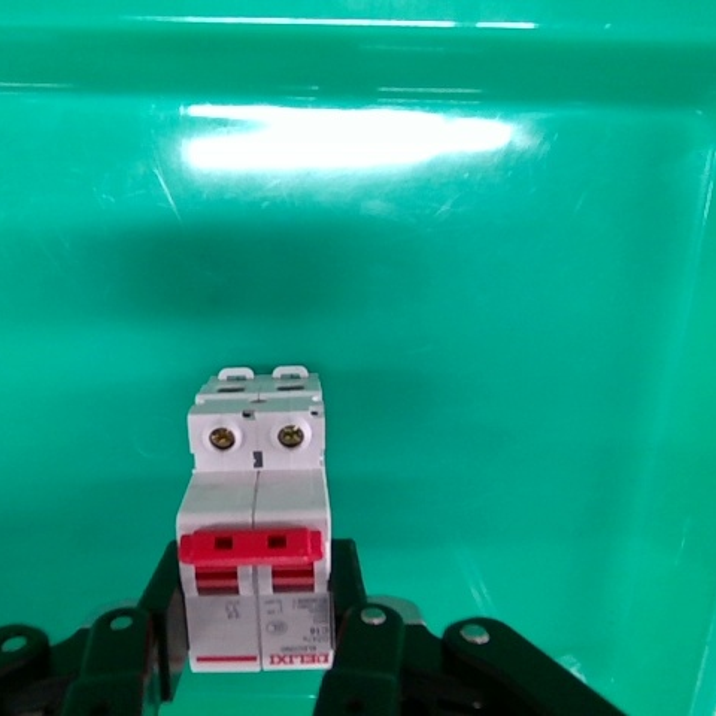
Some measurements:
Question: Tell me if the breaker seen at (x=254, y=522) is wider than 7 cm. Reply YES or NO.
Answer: NO

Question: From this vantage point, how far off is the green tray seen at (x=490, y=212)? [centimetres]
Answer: 18 cm

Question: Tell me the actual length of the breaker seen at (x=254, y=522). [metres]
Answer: 0.08 m

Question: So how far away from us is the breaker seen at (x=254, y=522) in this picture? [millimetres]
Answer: 133 mm

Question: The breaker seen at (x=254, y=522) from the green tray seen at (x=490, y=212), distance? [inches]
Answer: 5 in

